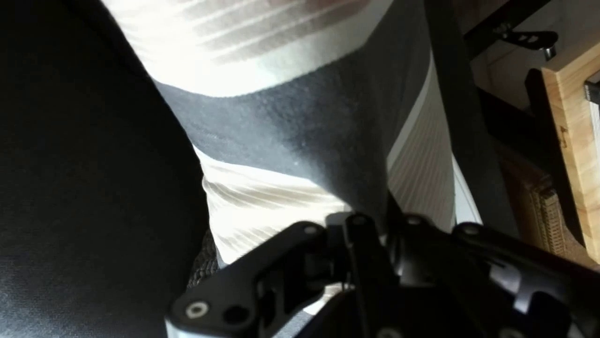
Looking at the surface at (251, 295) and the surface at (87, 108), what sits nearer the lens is the surface at (251, 295).
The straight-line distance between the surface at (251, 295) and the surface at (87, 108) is 41.2 cm.
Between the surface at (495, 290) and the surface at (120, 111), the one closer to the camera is the surface at (495, 290).
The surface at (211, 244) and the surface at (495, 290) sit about 48.5 cm from each other.
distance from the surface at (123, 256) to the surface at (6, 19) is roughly 29.0 cm
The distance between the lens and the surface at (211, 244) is 52.5 cm.
